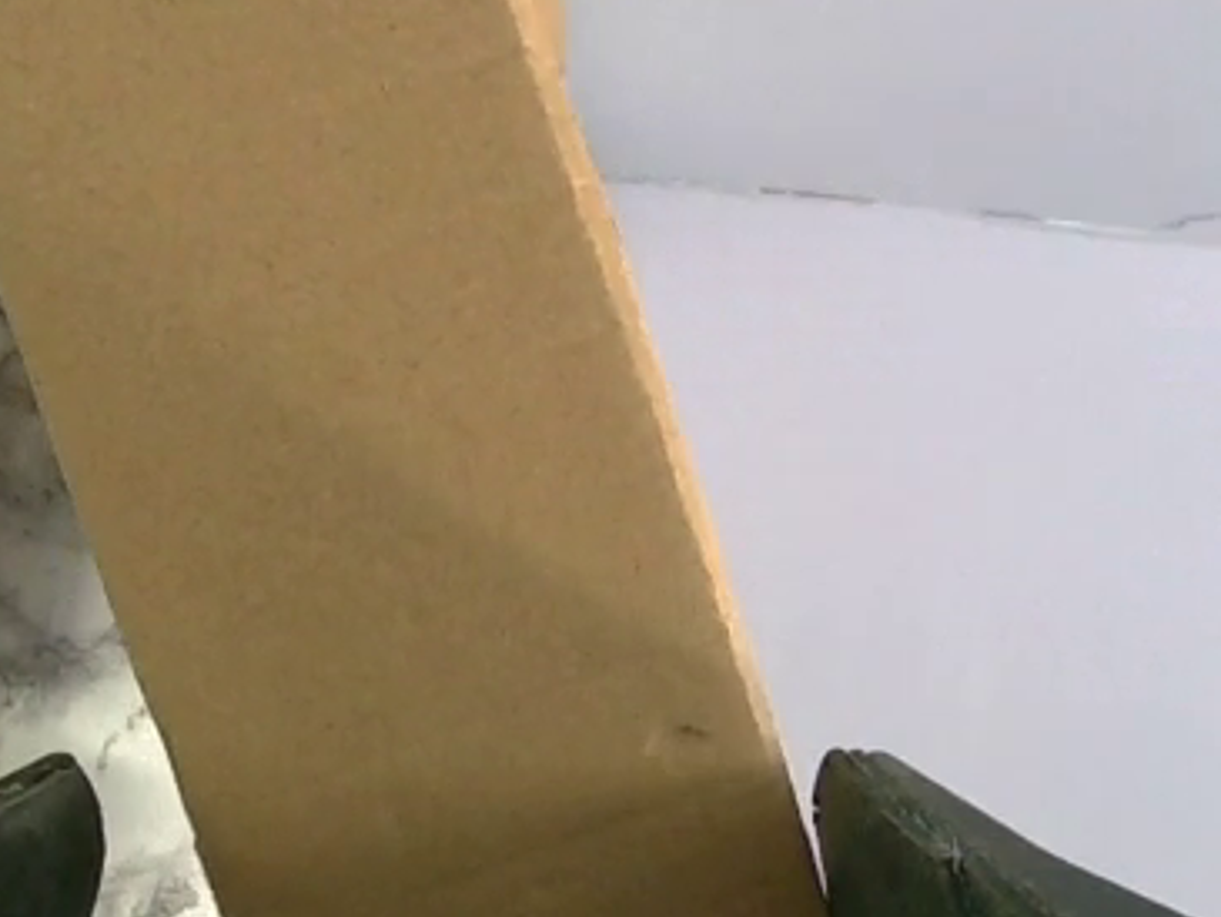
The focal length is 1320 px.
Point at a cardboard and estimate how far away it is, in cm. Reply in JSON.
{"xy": [242, 61], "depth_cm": 13.1}
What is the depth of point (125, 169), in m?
0.13
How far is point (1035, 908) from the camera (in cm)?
9.4
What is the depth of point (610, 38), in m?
0.79
